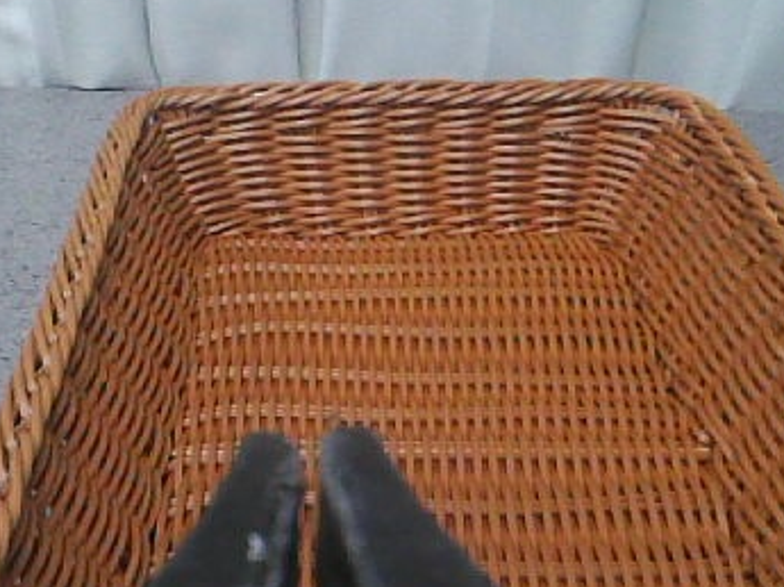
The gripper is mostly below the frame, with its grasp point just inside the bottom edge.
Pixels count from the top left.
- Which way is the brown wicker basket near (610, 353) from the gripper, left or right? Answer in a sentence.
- Aligning the TCP with the brown wicker basket near (610, 353) requires a shift to the right.
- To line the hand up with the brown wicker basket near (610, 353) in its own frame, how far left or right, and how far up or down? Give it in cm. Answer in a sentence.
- To center the brown wicker basket near (610, 353) on the tool axis, the gripper moves 11.1 centimetres right and 10.2 centimetres down.
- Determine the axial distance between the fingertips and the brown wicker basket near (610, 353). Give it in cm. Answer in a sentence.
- Along where the gripper points, the separation between its tips and the brown wicker basket near (610, 353) is 25.9 centimetres.
